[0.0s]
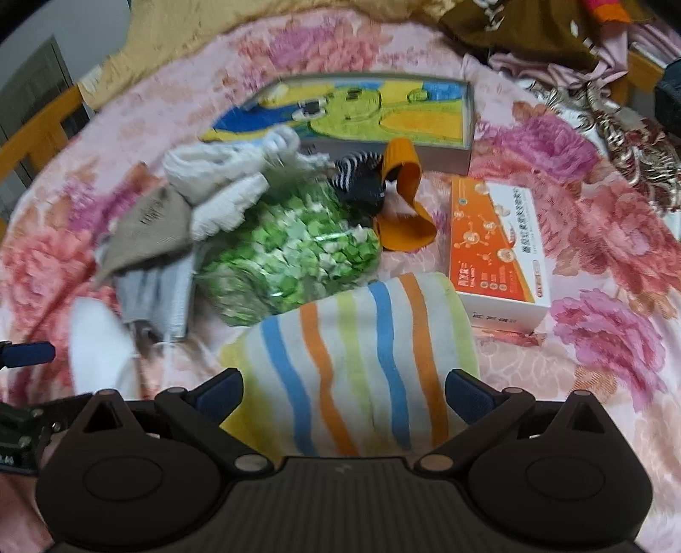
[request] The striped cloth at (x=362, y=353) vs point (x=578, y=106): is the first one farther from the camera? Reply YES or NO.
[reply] NO
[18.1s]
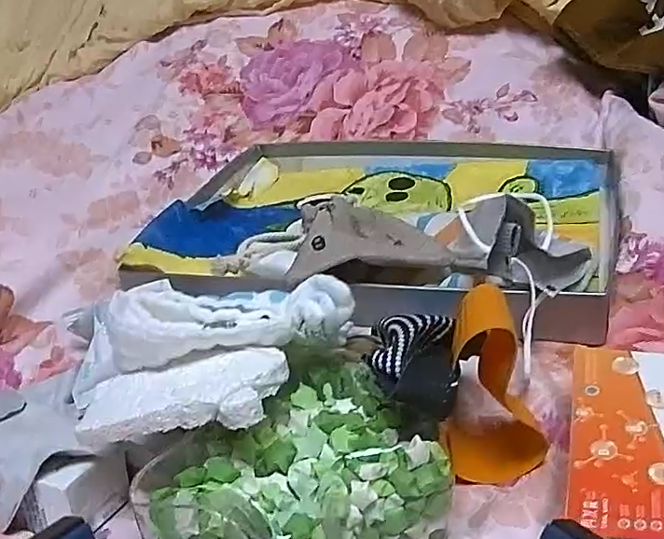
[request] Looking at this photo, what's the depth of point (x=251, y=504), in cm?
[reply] Around 27.3 cm
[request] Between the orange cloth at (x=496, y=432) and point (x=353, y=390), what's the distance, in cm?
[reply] Around 7.5 cm
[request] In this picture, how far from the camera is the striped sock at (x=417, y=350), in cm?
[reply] Around 30.9 cm
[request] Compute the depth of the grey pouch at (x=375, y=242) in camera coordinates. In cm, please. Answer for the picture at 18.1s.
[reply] Around 43.1 cm
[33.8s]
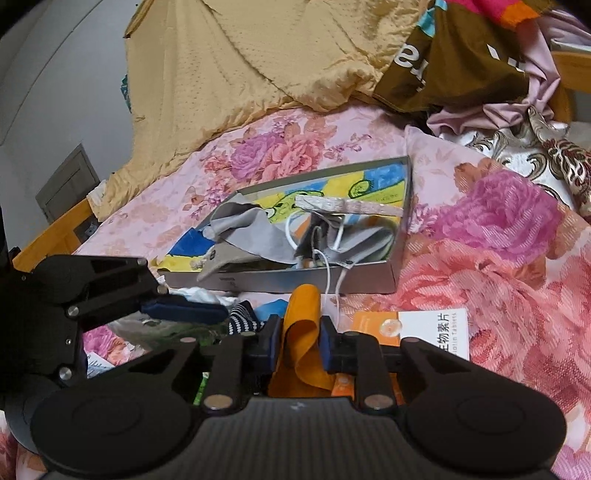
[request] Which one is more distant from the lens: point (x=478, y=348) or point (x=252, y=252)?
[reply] Point (x=252, y=252)
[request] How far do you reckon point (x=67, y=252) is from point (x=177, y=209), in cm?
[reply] Around 39.1 cm
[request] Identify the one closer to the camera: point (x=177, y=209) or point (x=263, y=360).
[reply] Point (x=263, y=360)
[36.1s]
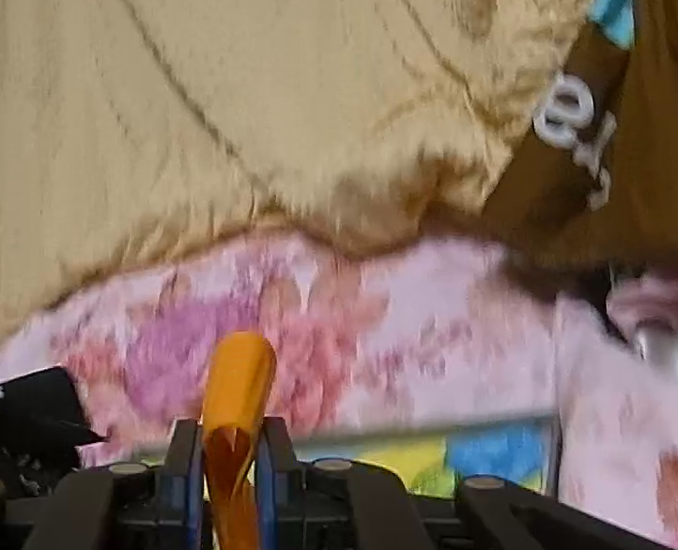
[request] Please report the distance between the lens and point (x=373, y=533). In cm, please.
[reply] Around 8.2 cm
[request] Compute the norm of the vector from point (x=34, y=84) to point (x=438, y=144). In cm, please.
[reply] Around 58.6 cm
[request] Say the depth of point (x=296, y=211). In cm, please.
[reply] Around 66.6 cm
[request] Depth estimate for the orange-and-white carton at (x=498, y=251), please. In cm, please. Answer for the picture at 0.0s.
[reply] Around 21.1 cm
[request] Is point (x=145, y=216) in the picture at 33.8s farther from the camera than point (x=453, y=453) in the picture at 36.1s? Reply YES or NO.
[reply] YES
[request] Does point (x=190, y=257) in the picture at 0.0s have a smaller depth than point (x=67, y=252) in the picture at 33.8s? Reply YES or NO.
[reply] YES
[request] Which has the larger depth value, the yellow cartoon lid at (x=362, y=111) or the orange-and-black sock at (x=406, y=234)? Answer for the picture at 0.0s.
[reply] The yellow cartoon lid
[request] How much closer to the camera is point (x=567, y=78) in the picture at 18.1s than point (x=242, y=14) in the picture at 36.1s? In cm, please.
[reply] 15.3 cm
